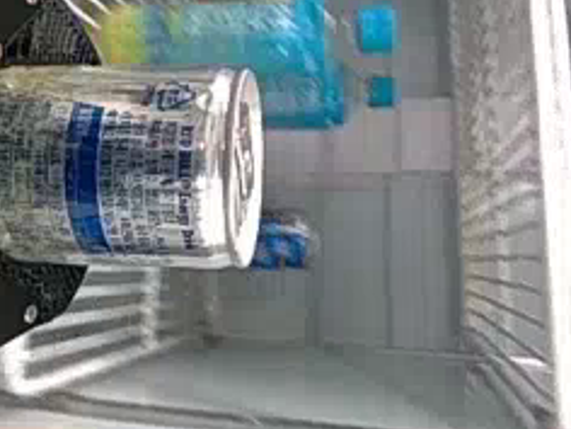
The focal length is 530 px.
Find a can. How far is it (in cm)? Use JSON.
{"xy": [54, 166], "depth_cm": 11.9}
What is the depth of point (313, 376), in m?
0.408
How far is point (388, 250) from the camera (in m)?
0.585
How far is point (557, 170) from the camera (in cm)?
23.7
